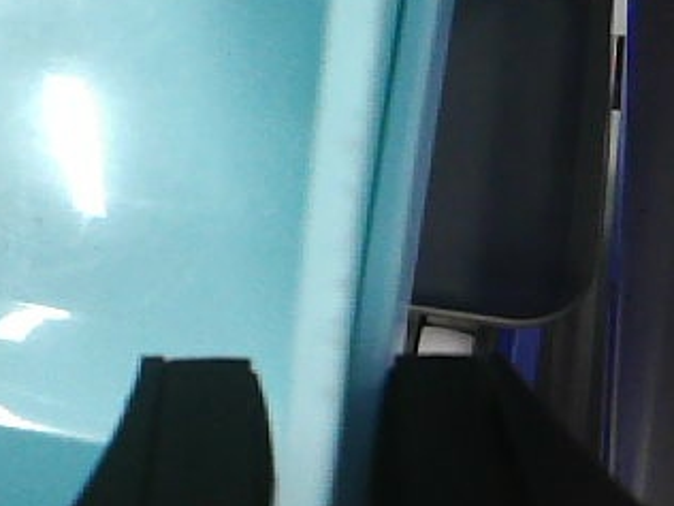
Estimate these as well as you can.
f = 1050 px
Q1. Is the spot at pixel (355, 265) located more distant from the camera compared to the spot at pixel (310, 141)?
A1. no

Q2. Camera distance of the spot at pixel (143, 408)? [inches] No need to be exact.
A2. 4

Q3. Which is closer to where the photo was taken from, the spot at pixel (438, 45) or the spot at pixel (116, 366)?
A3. spot at pixel (438, 45)

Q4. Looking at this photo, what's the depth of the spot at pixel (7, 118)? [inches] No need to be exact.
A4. 8

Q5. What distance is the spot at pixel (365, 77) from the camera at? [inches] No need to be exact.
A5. 4

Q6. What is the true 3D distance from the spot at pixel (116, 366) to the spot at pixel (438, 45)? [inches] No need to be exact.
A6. 5

